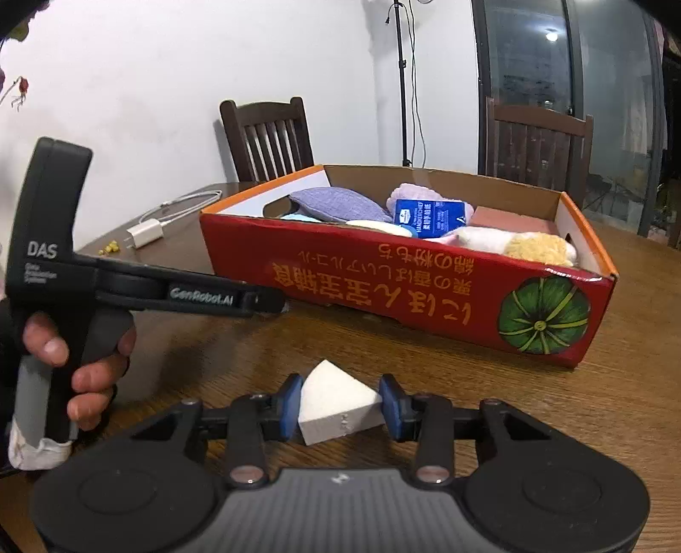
<question>Could you check if the white wedge near [334, 404] is closer to the camera than 20 centimetres?</question>
<answer>Yes</answer>
<question>Which object, the surface at [223, 498] or the surface at [573, 318], has more distance to the camera?</question>
<answer>The surface at [573, 318]</answer>
<question>From where this photo was taken, how far away is the surface at [500, 130]? A rough figure will do. Say it as you would aloud.</question>
<answer>Ninety-three centimetres</answer>
